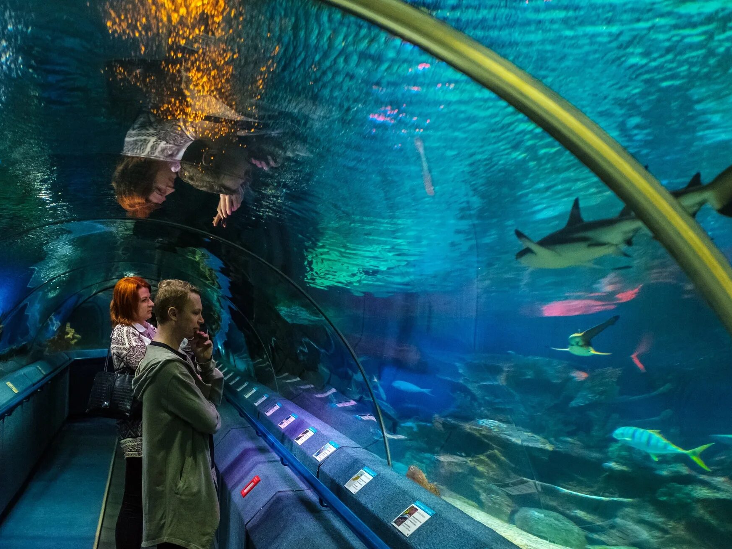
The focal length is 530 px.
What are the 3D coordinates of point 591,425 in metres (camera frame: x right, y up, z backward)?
(1.35, -0.90, -3.19)

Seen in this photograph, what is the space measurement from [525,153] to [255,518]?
2756 millimetres

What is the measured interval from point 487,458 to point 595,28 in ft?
8.58

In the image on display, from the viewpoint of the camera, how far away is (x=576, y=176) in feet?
8.81

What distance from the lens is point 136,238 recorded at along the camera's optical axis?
24.1 ft

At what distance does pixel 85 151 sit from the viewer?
4000 mm

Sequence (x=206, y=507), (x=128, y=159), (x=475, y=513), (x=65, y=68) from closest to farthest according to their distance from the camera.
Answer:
1. (x=206, y=507)
2. (x=65, y=68)
3. (x=475, y=513)
4. (x=128, y=159)

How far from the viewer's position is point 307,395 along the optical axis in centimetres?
636

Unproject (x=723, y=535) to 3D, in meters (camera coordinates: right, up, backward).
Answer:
(1.92, -1.40, -2.86)

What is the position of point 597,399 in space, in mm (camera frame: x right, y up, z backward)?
(1326, -719, -3062)

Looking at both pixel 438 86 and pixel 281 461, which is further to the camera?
pixel 281 461

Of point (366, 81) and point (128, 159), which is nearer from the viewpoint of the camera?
point (366, 81)

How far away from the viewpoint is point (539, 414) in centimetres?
331

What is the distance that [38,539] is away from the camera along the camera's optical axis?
5.08 meters

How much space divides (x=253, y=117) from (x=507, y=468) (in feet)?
8.87

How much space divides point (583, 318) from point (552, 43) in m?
1.58

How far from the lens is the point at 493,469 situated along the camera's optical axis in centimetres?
348

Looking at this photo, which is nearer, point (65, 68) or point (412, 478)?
point (65, 68)

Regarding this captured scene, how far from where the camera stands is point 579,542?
301 centimetres

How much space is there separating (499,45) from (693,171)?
964 mm

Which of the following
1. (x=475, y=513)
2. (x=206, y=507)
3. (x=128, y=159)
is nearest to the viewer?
(x=206, y=507)

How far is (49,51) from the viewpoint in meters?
2.75

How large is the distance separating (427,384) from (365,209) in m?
1.37
